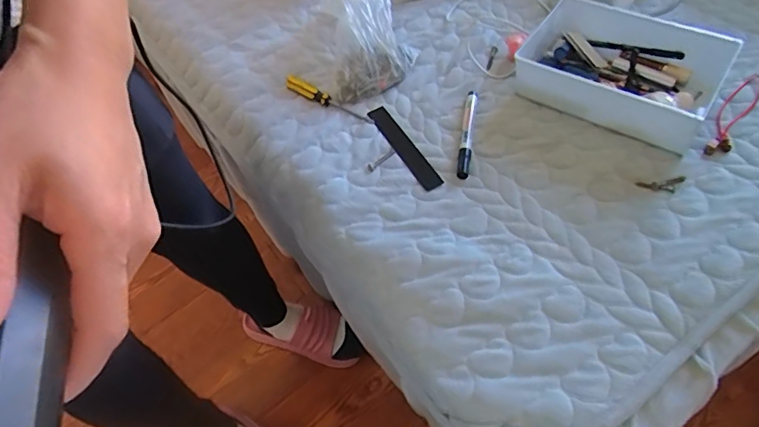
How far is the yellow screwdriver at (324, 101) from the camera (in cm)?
64.0
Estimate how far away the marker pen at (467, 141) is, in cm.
58.8
